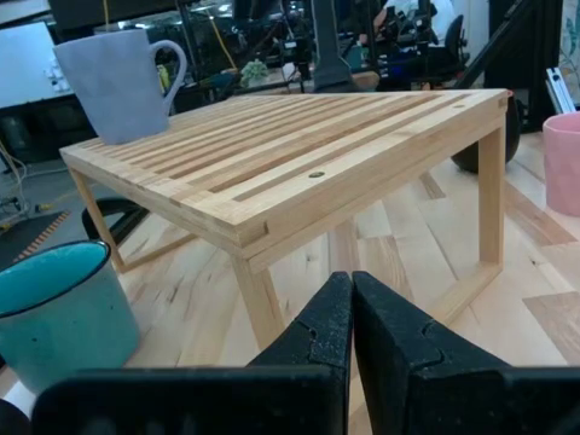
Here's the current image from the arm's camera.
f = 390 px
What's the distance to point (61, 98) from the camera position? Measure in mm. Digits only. 3937
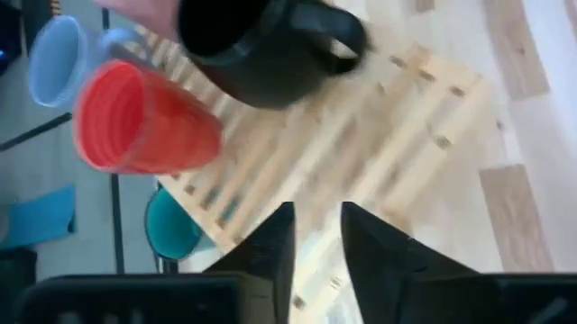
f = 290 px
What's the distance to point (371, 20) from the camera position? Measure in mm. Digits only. 402
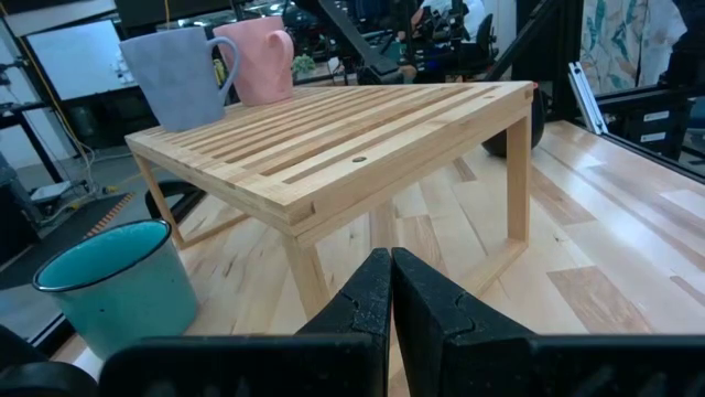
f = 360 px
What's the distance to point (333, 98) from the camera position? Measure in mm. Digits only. 421
